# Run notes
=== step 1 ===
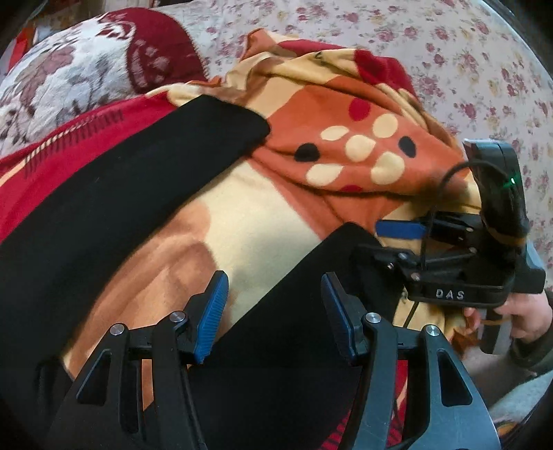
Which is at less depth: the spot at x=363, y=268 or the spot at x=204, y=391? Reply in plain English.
The spot at x=204, y=391 is the nearer one.
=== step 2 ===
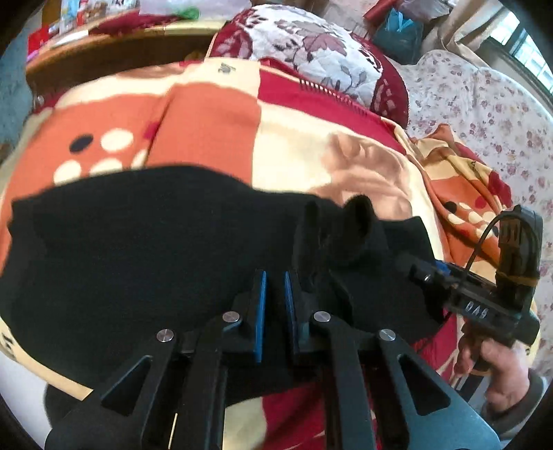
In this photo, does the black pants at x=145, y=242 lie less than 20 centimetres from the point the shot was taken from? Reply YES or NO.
YES
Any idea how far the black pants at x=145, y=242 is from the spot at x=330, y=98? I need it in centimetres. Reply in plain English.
Just about 37.3 centimetres.
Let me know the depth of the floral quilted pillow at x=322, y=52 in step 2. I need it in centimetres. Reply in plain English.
33.2 centimetres from the camera.
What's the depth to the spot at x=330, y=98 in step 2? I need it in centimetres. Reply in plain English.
The camera is 32.7 centimetres from the spot at x=330, y=98 in step 2.
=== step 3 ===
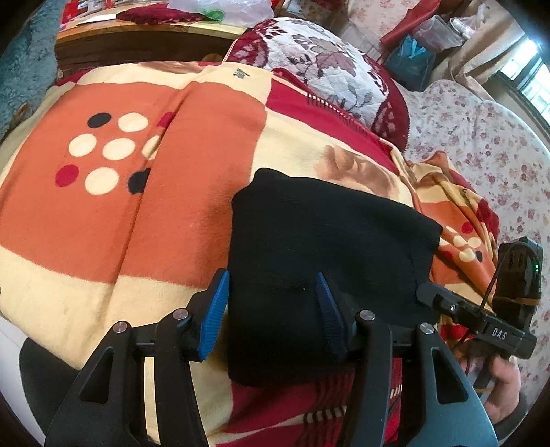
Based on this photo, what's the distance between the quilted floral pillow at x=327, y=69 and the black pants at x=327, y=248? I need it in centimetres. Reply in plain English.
Just about 43.4 centimetres.
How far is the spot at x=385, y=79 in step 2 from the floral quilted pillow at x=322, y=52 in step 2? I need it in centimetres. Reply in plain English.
Looks like 17.8 centimetres.
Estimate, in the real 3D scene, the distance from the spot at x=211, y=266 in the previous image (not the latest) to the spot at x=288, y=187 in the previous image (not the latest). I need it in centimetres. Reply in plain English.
Estimated: 11.0 centimetres.
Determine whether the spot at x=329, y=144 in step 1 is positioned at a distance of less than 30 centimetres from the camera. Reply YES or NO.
YES
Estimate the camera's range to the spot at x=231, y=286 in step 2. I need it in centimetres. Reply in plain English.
That's 11.4 centimetres.
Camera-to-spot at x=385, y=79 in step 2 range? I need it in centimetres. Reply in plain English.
It's roughly 37.8 centimetres from the lens.
